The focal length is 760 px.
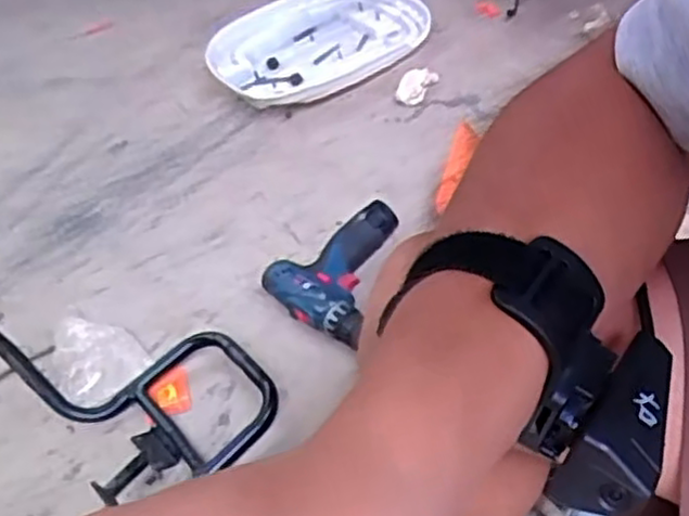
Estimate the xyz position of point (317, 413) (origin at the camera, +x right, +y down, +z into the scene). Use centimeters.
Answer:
(-2.9, 17.8, 86.0)

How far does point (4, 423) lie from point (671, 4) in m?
0.864

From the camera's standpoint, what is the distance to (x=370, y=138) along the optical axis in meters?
1.148

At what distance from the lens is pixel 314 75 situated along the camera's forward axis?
4.153 ft

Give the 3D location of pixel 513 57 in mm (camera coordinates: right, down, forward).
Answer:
(273, -314, 1227)

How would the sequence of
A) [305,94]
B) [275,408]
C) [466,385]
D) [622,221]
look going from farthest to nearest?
[305,94]
[275,408]
[622,221]
[466,385]

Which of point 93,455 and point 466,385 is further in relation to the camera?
point 93,455

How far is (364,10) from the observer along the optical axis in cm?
136.5

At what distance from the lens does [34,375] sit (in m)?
0.844

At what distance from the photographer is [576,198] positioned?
246 mm

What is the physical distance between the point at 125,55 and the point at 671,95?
4.185ft

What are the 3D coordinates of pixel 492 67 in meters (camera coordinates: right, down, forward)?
(0.236, -0.294, 1.215)

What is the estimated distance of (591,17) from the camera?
4.069 ft

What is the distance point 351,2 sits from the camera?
54.82 inches

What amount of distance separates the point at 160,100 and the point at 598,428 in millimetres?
1176

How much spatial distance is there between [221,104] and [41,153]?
277mm

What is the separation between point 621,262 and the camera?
0.263 meters

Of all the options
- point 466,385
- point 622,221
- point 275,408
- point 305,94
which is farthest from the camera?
point 305,94

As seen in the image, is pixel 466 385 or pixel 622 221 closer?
pixel 466 385

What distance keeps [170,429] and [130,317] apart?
0.189m

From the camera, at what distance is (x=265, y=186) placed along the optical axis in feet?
3.648

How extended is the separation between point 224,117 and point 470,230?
1.051m
